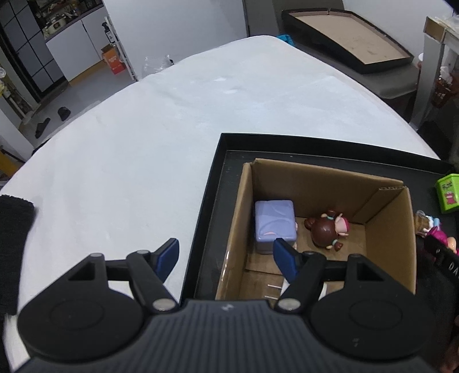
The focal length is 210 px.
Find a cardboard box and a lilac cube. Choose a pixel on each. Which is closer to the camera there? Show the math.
Cardboard box: at (110, 57), depth ≈ 143.2 cm
Lilac cube: at (274, 217), depth ≈ 18.7 cm
Depths: 18.7 < 143.2
Closer: lilac cube
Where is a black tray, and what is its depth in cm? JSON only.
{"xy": [212, 237], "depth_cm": 24.2}
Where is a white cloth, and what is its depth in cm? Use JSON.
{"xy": [117, 184], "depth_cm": 31.5}
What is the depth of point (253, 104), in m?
0.353
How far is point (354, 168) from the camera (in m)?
0.254
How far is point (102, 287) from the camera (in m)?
0.061
